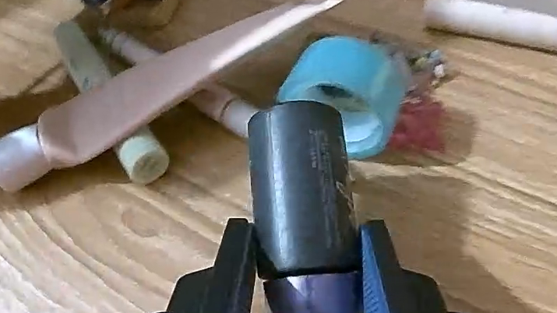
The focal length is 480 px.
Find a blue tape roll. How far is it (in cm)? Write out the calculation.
Location: (355, 76)
Opposite edges: (301, 56), (395, 122)
Size in pixels = √((395 − 301)² + (122 − 56)²) = 115 px
Real size ≈ 3.6 cm
Distance from the camera = focal length × real size ÷ size in pixels = 480 × 3.6 ÷ 115 = 15.0 cm
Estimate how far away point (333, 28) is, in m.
0.215
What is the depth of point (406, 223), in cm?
14.8
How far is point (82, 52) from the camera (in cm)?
19.8
